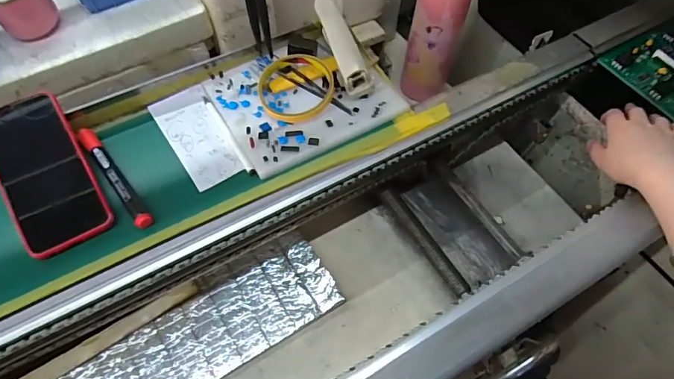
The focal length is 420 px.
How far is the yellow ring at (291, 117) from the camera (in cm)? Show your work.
Edges: (257, 89), (334, 89)
Real size across the line of sight ≈ 8.7 cm
Size in the image = 334 − 257 = 77 px
Distance from the camera = focal length × real size ÷ size in the image = 420 × 8.7 ÷ 77 = 47.5 cm
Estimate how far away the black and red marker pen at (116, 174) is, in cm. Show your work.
Edges: (82, 128), (148, 227)
Real size across the line of sight ≈ 11.8 cm
Size in the image = √((148 − 82)² + (227 − 128)²) = 119 px
Distance from the camera = focal length × real size ÷ size in the image = 420 × 11.8 ÷ 119 = 41.6 cm
